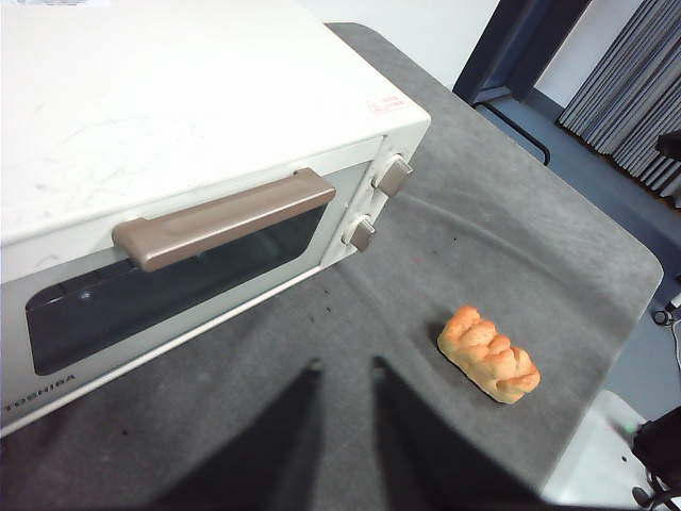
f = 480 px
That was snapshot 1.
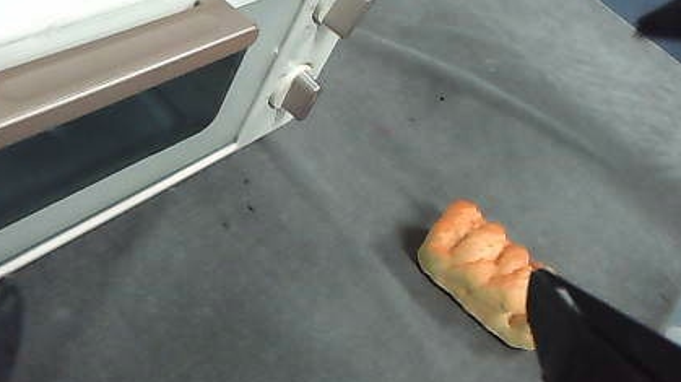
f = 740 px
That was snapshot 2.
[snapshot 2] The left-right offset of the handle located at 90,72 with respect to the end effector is 2.7 inches to the left.
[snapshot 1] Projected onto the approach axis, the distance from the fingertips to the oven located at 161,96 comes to 7.9 inches.
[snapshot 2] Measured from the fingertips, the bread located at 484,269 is 15.3 inches away.
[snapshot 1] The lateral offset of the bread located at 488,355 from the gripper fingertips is 5.4 inches to the right.
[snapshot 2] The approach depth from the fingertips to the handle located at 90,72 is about 5.8 inches.
